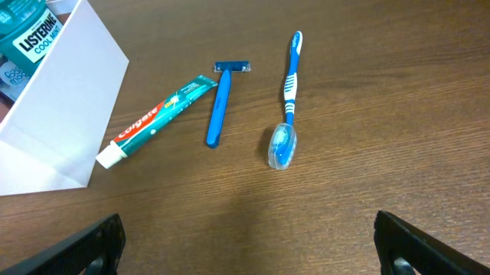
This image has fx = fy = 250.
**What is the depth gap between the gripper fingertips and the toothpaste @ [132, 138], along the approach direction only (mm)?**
148 millimetres.

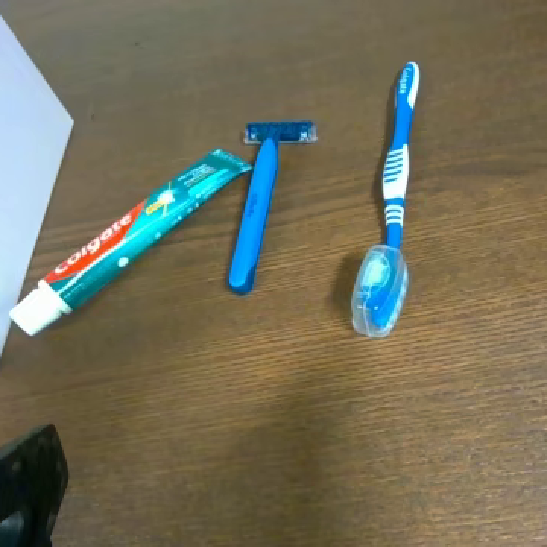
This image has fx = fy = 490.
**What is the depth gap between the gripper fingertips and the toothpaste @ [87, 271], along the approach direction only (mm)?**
150 millimetres.

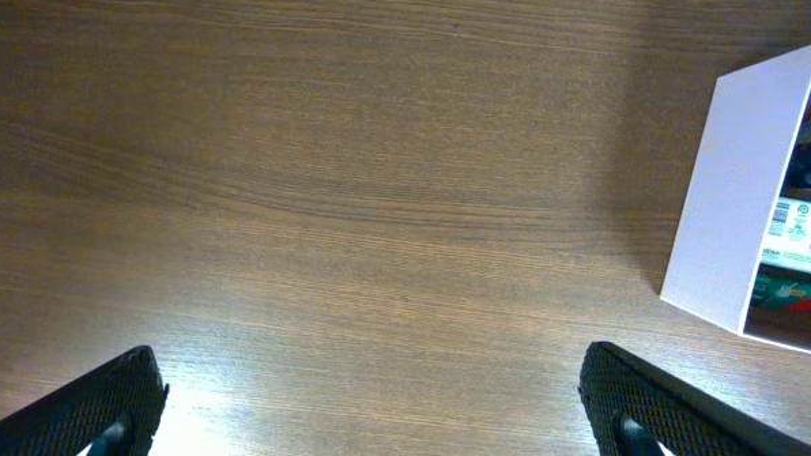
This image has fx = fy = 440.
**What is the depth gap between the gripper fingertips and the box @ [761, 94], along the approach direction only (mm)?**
240 millimetres.

